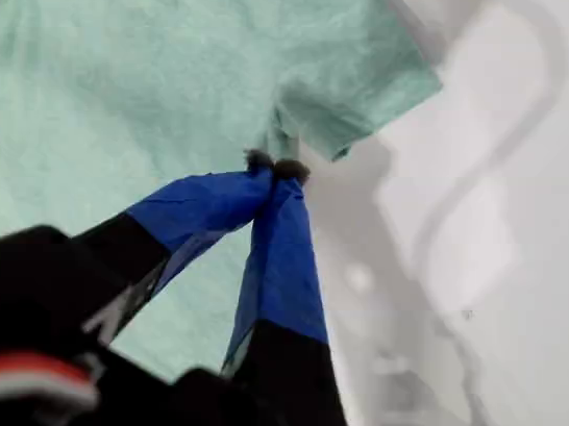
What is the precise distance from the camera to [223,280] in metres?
0.339

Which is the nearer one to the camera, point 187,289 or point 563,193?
point 563,193

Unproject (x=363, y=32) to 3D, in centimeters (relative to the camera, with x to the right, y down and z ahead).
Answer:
(3.9, -9.0, 25.7)

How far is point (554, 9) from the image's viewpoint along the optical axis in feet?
0.769

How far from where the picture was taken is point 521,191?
249mm

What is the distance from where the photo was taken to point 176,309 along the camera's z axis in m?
0.361

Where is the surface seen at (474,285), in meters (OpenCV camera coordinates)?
(0.097, 0.037, 0.267)

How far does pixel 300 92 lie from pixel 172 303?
18.0 cm

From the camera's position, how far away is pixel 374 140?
0.881ft

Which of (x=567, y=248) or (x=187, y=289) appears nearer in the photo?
(x=567, y=248)

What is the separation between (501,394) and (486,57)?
0.172 meters

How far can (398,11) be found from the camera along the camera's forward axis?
0.251 metres

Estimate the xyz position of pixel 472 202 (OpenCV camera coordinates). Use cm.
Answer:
(9.3, -0.5, 25.7)

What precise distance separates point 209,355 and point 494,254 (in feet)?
0.662

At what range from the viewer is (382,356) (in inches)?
11.76

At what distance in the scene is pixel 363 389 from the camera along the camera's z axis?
31.0 centimetres

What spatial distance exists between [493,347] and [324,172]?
0.126m

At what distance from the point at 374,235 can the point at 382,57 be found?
0.093 meters

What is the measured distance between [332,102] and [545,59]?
97 mm

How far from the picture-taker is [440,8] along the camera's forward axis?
245 mm
